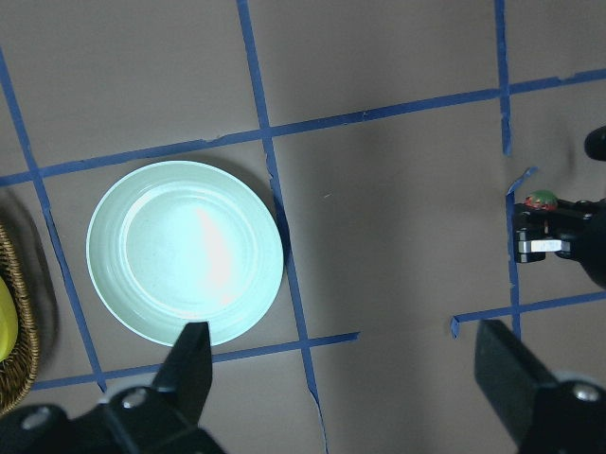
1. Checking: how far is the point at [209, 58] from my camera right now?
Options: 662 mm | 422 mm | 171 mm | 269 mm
422 mm
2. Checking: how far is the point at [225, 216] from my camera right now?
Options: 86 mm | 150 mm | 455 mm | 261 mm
455 mm
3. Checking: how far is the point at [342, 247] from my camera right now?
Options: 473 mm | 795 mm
473 mm
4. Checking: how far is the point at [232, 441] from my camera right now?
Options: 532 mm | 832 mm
532 mm
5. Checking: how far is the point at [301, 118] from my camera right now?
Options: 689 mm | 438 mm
438 mm
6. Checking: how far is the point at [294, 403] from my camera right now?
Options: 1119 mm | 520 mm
520 mm
